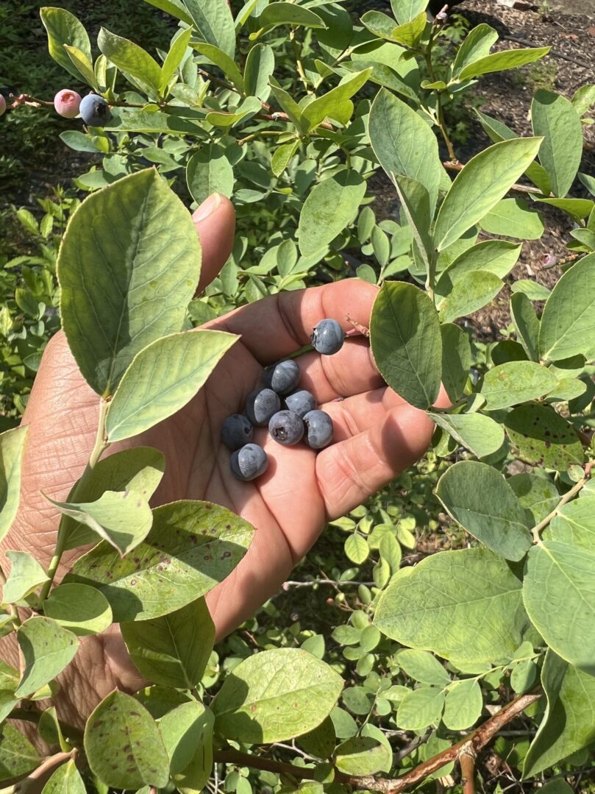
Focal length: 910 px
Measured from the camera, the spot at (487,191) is 33.7 centimeters away.
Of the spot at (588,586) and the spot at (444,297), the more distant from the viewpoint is the spot at (444,297).
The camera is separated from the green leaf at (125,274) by 29.1 centimeters.
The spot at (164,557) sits 29.9 centimeters from the camera.
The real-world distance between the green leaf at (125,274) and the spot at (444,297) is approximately 12.7 centimeters.
